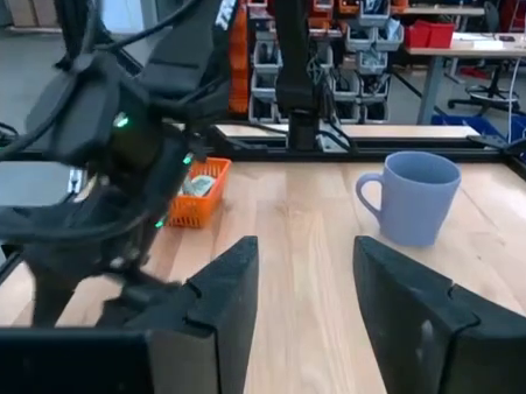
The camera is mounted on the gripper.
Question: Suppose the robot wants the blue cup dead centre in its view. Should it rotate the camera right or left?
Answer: right

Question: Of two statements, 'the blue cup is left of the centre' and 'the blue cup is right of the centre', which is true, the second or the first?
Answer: the second

